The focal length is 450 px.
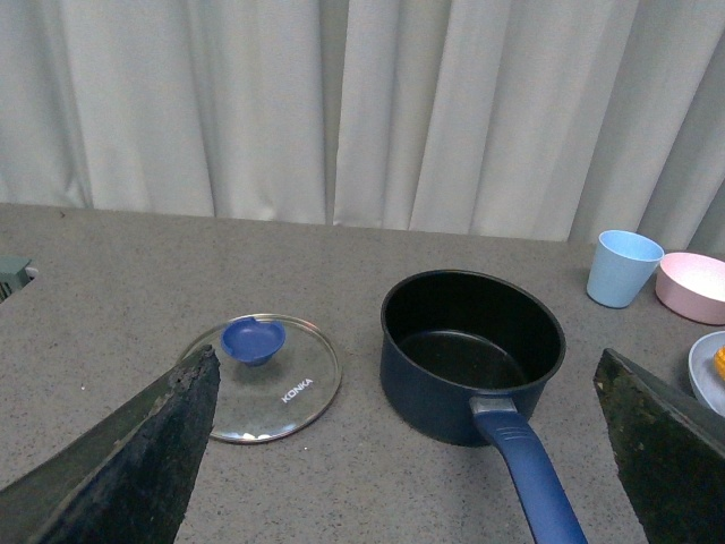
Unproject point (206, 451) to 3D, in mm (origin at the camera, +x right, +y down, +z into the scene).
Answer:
(-133, 147, 385)

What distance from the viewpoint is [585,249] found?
2.402 feet

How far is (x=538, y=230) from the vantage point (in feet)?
2.45

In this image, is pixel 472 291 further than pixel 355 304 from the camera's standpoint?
No

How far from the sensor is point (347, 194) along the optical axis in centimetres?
70.2

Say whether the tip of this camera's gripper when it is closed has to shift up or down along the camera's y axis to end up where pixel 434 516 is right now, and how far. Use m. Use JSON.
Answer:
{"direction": "down", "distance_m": 0.167}

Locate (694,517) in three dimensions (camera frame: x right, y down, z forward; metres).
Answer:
(0.054, 0.039, 0.073)

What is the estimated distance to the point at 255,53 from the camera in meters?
0.61

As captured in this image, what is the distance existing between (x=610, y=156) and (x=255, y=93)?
1.780ft

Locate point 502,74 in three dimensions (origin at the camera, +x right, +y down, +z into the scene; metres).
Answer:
(0.193, -0.282, 0.617)

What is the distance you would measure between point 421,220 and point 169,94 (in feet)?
1.37

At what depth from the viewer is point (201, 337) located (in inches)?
19.38

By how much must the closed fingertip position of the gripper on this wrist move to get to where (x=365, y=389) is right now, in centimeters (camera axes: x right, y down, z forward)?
(-0.7, 9.2, 35.5)

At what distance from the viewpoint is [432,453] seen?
15.69 inches

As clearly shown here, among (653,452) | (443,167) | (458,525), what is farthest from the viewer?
(443,167)

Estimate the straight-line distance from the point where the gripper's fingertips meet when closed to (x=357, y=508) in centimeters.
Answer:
29.9

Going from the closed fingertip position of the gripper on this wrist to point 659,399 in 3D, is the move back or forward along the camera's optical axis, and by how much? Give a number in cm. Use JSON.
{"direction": "back", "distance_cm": 2.2}

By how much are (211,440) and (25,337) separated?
0.864ft

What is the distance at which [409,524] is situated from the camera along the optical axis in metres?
0.35

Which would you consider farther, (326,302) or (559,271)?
(559,271)

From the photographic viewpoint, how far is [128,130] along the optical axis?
67.1cm

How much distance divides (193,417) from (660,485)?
0.282 feet

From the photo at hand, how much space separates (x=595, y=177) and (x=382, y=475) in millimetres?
594

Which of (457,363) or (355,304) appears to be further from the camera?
(355,304)

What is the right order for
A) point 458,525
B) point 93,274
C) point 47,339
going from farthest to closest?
point 93,274, point 47,339, point 458,525

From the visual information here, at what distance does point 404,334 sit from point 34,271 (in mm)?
495

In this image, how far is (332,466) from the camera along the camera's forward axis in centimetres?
38.3
